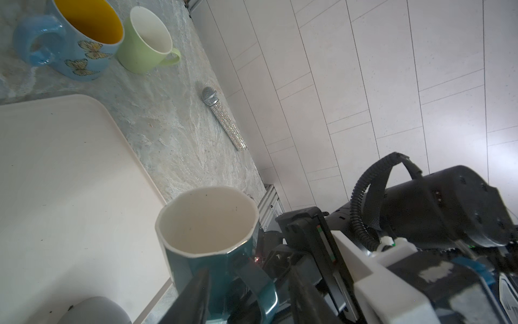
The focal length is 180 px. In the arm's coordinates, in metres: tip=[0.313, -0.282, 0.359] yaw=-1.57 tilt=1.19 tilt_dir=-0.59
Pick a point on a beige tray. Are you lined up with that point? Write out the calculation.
Beige tray: pixel (81, 200)
Spot straight below the gripper: (74, 261)
Offset right in the image ≈ -0.016 m (as if seen from straight overhead; perspective puts the point's pixel right of the landing spot)
Offset up in the image ≈ 0.086 m
Image right, in the arm's axes = (cos(yaw), sin(yaw)) = (cos(-1.57), sin(-1.57)) = (0.001, -1.000)
Image up, in the arm's axes = (-sin(yaw), cos(yaw)) = (1.000, 0.001)
Move = offset right × image right + offset up × image up = -0.016 × (0.001, -1.000) + 0.086 × (1.000, 0.001) = (0.086, 0.016) m
Target = tip + move = (0.313, -0.282) + (0.086, 0.016) = (0.399, -0.266) m
Distance to move = √(0.086² + 0.016²) = 0.087 m
Lined up (within 0.02 m)? 0.087 ≥ 0.02, so no
